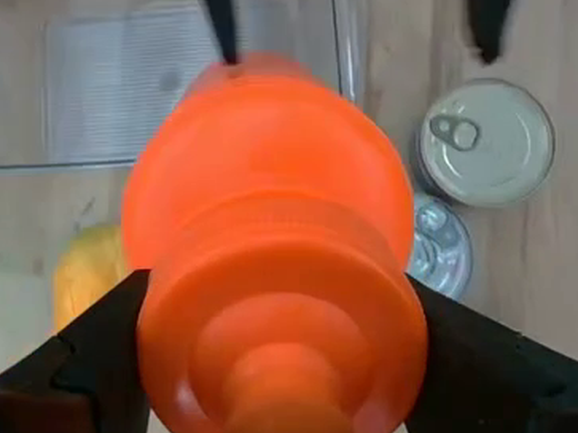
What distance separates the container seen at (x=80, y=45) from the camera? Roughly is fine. 41 centimetres.
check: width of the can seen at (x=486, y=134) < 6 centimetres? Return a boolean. False
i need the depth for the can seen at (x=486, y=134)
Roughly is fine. 34 centimetres.
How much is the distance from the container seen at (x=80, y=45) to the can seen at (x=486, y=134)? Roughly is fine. 31 centimetres.
